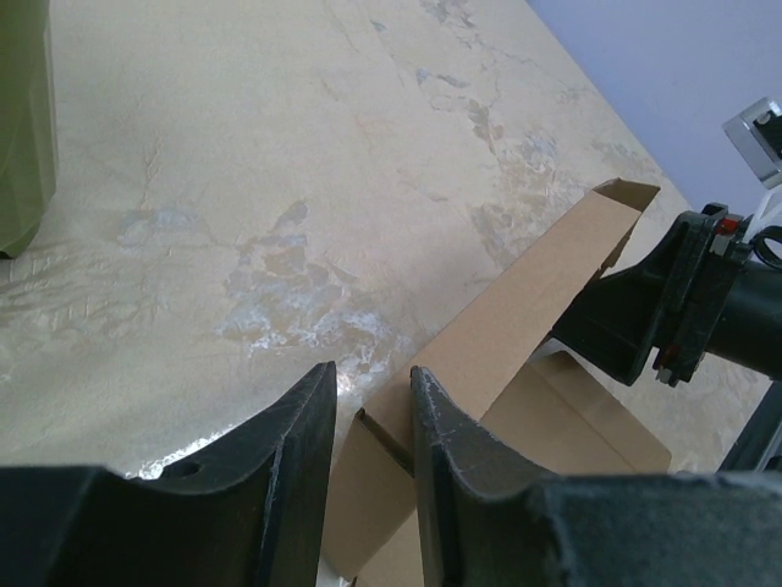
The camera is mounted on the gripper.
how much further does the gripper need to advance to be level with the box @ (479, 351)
About 0.6 in, forward only.

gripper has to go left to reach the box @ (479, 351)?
No

